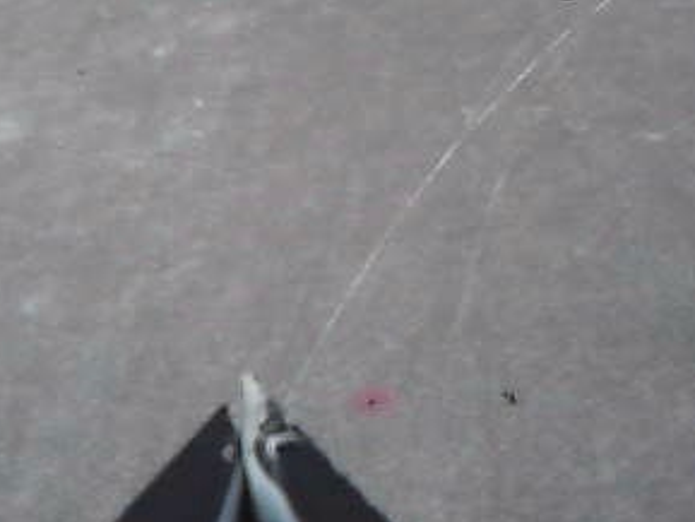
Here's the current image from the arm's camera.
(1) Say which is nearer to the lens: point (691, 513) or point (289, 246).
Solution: The closer one is point (691, 513).
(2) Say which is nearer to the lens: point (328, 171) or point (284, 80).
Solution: The closer one is point (328, 171).
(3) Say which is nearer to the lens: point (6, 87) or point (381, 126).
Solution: The closer one is point (381, 126).
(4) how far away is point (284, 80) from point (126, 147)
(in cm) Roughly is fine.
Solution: They're about 8cm apart.
